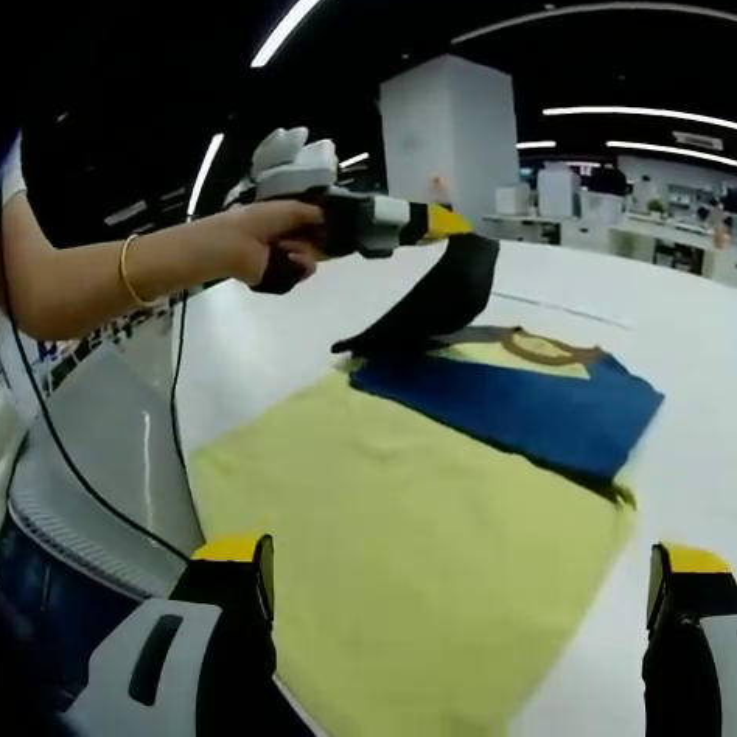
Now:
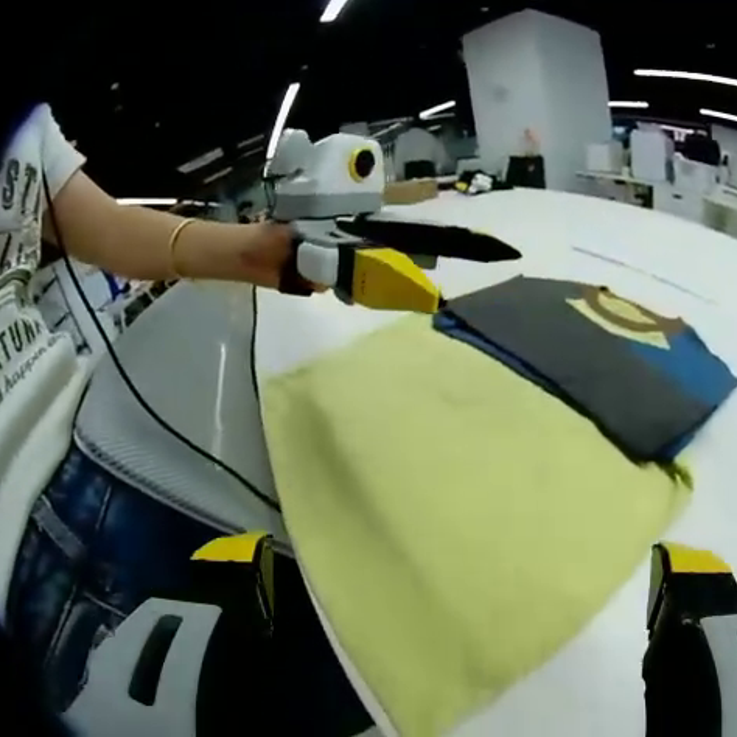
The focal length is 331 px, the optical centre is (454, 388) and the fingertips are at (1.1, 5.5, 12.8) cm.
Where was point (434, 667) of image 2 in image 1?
[415, 722]
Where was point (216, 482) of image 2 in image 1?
[153, 560]
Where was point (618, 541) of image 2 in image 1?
[574, 570]
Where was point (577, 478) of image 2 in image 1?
[519, 515]
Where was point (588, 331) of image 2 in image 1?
[506, 373]
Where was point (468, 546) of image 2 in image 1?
[421, 598]
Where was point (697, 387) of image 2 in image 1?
[624, 410]
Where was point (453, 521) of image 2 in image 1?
[400, 576]
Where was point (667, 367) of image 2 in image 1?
[591, 395]
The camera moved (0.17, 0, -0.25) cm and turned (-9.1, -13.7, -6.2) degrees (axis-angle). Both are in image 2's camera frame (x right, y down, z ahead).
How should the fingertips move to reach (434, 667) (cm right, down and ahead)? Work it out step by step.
In image 1: (415, 722)
Lens distortion: too large to triangulate
Depth by eye ≈ 12.6 cm
Right of the camera ≈ -1.0 cm
Down from the camera ≈ 14.5 cm
Offset = (right, down, depth) − fingertips = (-1.0, 14.5, 12.6) − (1.1, 5.5, 12.8) = (-2.1, 9.0, -0.2) cm
Between the fingers? no
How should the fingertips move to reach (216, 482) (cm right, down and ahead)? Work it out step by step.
In image 1: (153, 560)
Lens distortion: too large to triangulate
Depth by eye ≈ 19.9 cm
Right of the camera ≈ -18.3 cm
Down from the camera ≈ 7.2 cm
Offset = (right, down, depth) − fingertips = (-18.3, 7.2, 19.9) − (1.1, 5.5, 12.8) = (-19.4, 1.7, 7.1) cm
Between the fingers? no
